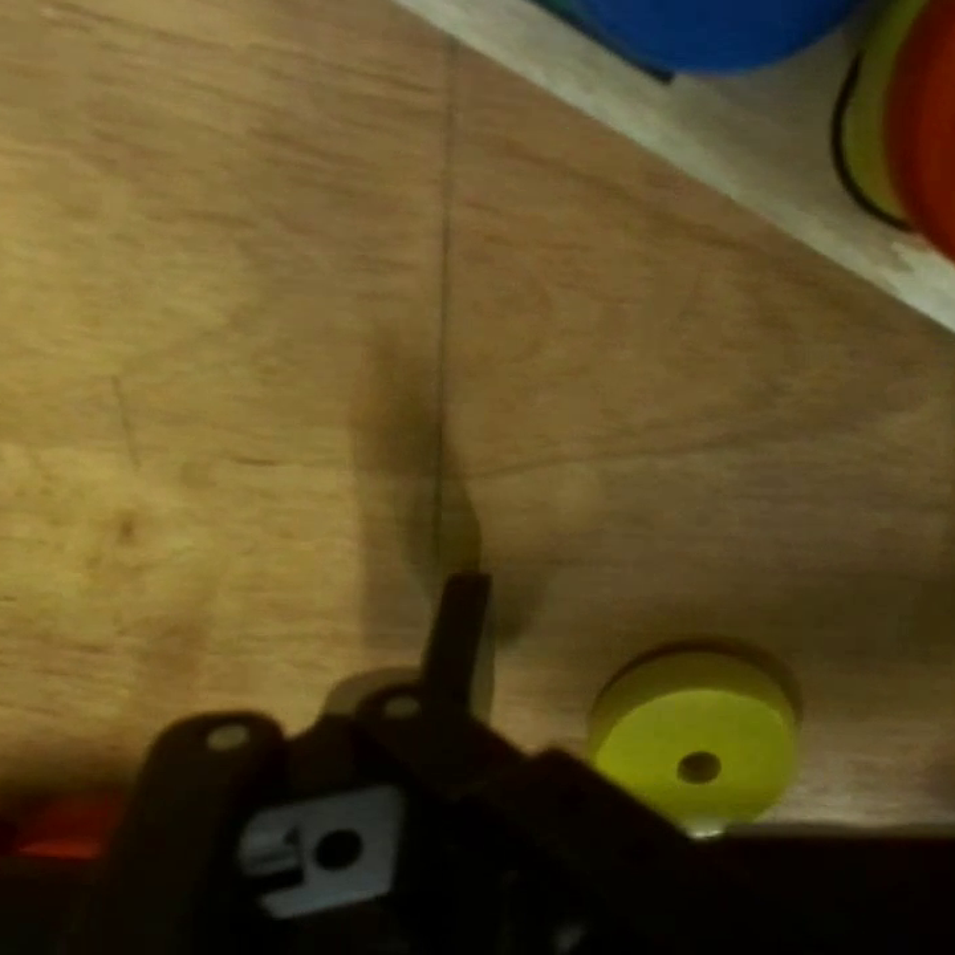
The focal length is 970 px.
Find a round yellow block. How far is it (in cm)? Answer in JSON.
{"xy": [699, 742], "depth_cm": 17.0}
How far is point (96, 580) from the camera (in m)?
0.162
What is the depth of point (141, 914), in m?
0.083
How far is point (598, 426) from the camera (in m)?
0.149
